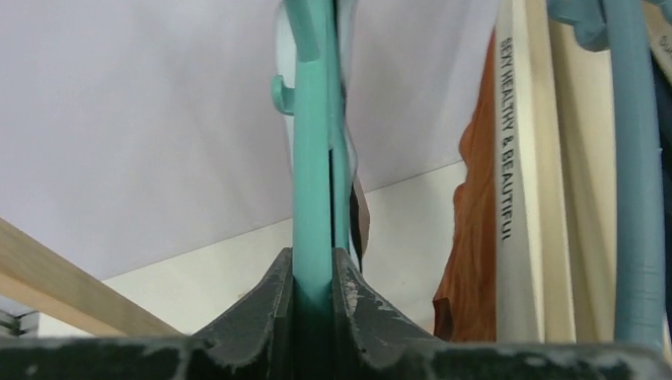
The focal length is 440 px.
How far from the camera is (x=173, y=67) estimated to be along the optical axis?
41.3cm

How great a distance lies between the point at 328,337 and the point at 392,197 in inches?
22.08

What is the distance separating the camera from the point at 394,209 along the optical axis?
65.3 centimetres

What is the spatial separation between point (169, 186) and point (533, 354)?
1.796 feet

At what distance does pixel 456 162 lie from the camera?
2.258 feet

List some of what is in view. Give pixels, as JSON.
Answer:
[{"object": "teal hanger", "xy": [313, 107]}]

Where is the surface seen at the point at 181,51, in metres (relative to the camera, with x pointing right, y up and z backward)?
(-0.143, 0.128, -0.403)

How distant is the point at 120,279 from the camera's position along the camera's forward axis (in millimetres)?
640

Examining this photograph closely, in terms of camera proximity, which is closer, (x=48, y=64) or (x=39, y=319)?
(x=48, y=64)

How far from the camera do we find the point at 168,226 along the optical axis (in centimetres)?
59.5

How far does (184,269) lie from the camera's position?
2.088 feet

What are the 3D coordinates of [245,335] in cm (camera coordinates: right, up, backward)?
(-1.6, -2.6, -7.6)

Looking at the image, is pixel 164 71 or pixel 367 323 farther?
pixel 164 71

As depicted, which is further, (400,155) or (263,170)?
(400,155)

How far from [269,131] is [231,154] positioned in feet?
0.180

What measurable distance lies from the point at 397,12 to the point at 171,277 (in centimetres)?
47.0

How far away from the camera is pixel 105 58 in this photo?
38.5cm

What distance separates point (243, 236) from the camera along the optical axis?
0.656 metres
